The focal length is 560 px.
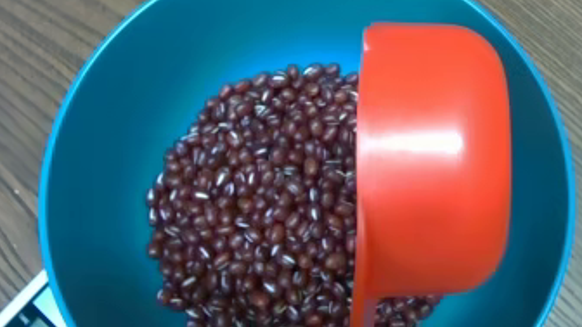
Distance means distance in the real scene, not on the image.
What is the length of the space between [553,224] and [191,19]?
145 millimetres

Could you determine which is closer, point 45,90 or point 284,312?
point 284,312

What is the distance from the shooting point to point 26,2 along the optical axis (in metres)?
0.323

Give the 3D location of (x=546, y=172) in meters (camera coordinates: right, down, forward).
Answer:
(0.087, 0.003, 0.180)

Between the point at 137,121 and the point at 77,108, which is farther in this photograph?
the point at 137,121

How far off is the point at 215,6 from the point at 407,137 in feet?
0.509

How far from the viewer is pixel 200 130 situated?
238mm

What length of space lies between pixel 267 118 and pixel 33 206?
130mm

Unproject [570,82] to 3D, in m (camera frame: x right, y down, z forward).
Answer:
(0.153, -0.045, 0.289)

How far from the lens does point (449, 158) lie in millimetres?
72

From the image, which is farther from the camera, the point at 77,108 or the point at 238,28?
the point at 238,28

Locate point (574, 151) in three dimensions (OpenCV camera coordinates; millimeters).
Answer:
(149, -6, 277)

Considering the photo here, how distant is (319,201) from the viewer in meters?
0.222

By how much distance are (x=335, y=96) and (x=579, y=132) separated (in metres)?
0.141

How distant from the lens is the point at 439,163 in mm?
72

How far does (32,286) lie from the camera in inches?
10.14

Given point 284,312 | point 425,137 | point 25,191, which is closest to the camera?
point 425,137

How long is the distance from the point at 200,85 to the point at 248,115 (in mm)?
22

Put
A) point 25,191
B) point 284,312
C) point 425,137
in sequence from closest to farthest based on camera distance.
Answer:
point 425,137 → point 284,312 → point 25,191

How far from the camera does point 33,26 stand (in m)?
0.318

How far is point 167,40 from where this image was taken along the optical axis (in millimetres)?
210

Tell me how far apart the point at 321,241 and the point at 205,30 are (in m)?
0.091

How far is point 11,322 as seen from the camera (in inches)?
10.04
